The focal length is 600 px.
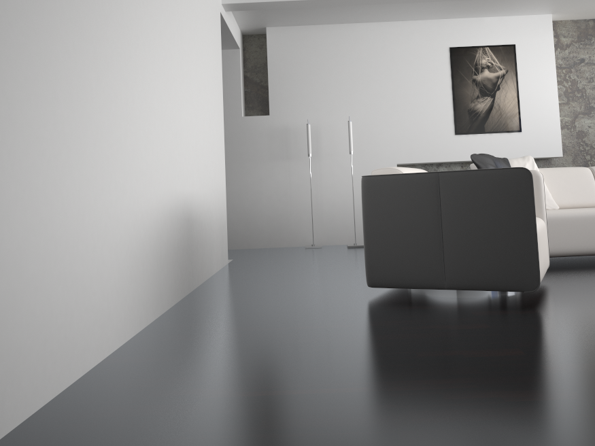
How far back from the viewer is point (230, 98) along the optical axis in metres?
6.69

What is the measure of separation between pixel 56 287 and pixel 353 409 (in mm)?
956

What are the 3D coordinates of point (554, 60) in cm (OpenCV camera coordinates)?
(291, -182, 655)

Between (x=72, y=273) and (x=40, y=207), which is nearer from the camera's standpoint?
(x=40, y=207)

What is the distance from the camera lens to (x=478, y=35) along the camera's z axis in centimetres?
656

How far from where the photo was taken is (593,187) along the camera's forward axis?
4.80 metres

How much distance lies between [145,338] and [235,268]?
239 cm

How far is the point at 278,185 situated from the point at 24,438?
526 cm

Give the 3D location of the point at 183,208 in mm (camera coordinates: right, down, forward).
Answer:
(-685, -90, 3623)

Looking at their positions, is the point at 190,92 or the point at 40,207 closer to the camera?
the point at 40,207

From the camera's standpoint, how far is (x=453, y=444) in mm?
1397

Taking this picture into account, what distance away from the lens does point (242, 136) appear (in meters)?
6.70

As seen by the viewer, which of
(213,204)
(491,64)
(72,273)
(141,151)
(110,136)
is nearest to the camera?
(72,273)

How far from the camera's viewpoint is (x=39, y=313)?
1765 mm

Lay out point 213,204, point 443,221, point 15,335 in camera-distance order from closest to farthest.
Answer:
point 15,335
point 443,221
point 213,204

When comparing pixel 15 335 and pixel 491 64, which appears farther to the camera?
pixel 491 64

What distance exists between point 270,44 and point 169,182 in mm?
3817

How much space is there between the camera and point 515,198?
295 centimetres

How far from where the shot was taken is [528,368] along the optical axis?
192 centimetres

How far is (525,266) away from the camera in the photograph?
2959 mm

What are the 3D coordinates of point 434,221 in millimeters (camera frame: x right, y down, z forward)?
(714, -7, 3141)

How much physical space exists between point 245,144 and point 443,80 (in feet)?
7.69

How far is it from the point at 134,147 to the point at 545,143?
17.3 feet
